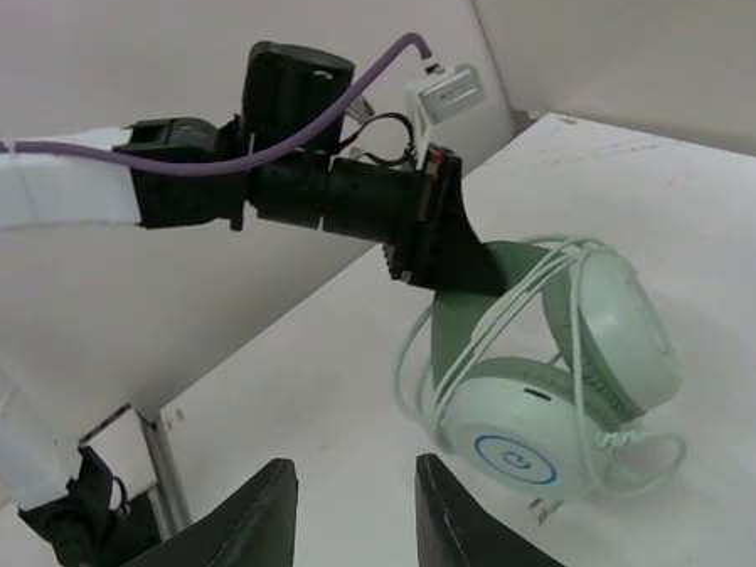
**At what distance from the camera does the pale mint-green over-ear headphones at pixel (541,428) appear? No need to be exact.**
36 cm

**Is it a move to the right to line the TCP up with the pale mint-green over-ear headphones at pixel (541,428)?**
yep

